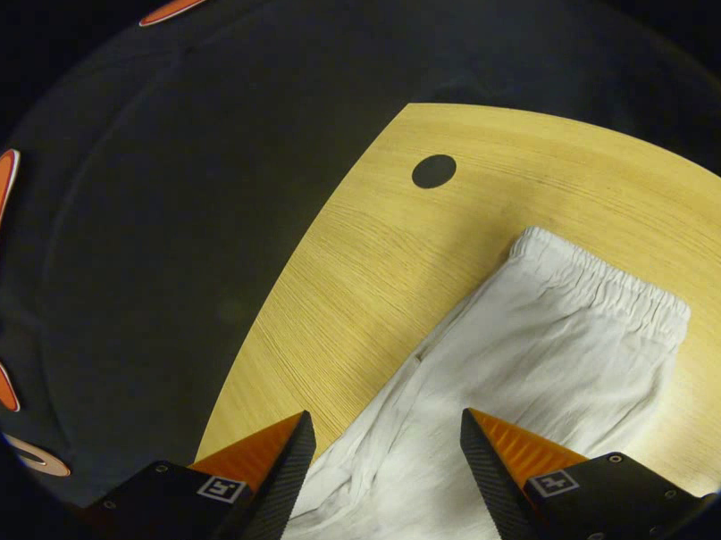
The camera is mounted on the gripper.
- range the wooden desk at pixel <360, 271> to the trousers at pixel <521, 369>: 0.208 m
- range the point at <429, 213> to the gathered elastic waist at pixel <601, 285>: 0.194 m
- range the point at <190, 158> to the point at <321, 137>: 0.182 m
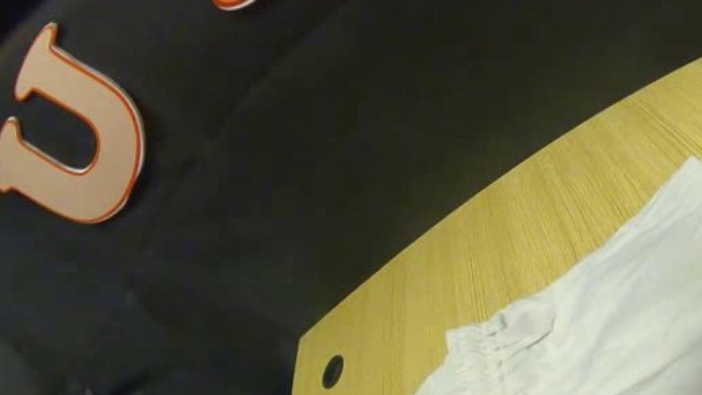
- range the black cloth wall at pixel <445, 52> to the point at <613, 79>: 0.203 m
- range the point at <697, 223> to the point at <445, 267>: 0.337 m
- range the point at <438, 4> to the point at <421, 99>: 0.126 m
